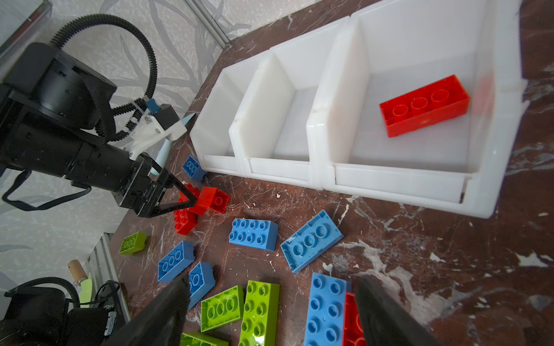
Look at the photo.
(1) Which direction, left or right, do you sweep the lime green brick at x=222, y=308 to get it closer to the gripper, as the camera sees it?
Solution: Right
(2) With y pointing up, when moving the mouse from the lime green brick at x=222, y=308 to the blue brick at x=318, y=234, is the vertical offset negative or positive?
Solution: Positive
(3) Is it false that the blue lego at x=177, y=260 sits right of the photo's centre?
Solution: Yes
(4) Which half of the frame is the worse place to drop a tool that must not touch the blue lego at x=177, y=260, right or left?
Solution: Left
(5) After swapping the blue brick at x=318, y=234 with the lime green brick at x=222, y=308, is the lime green brick at x=222, y=308 on the left or right side of the blue brick at x=318, y=234, as seen by the camera?
Solution: Right
